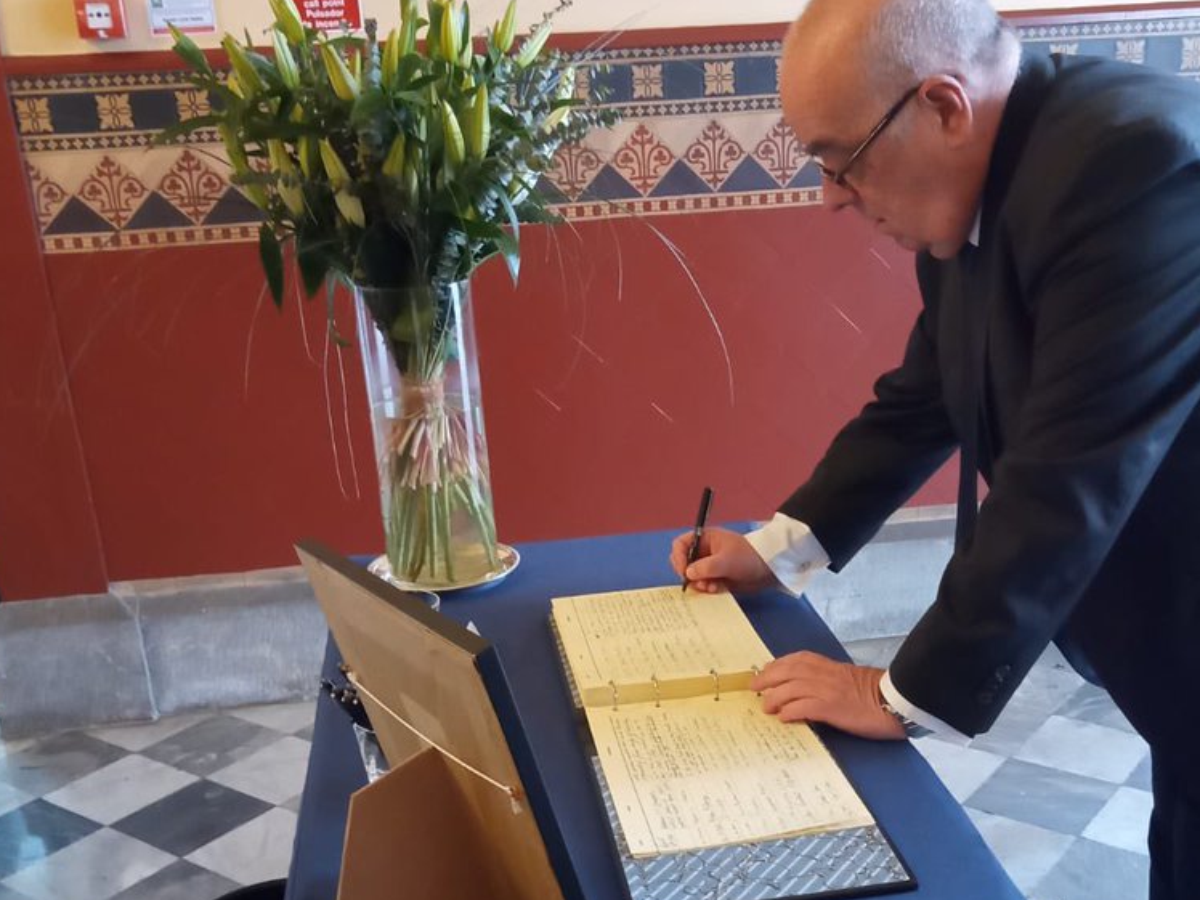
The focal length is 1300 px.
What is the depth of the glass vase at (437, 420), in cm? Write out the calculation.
Endpoints: (452, 286), (482, 587)
True span ≈ 38.6 cm
Span in the image = √((482 − 452)² + (587 − 286)²) = 302 px
Distance from the camera = focal length × true span / span in the image = 1300 × 38.6 / 302 = 166.2 cm
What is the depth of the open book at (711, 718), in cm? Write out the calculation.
Endpoints: (667, 586), (754, 844)
True span ≈ 27.7 cm
Span in the image = √((754 − 667)² + (844 − 586)²) = 272 px
Distance from the camera = focal length × true span / span in the image = 1300 × 27.7 / 272 = 132.4 cm
